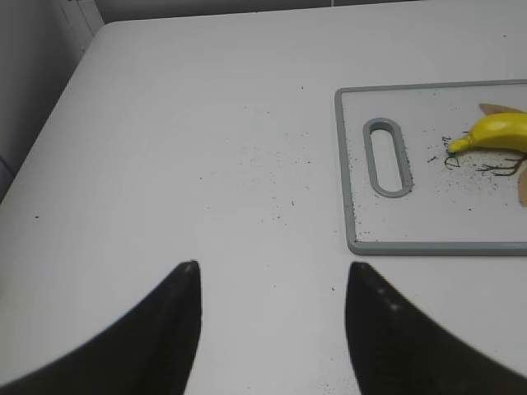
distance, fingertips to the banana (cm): 37
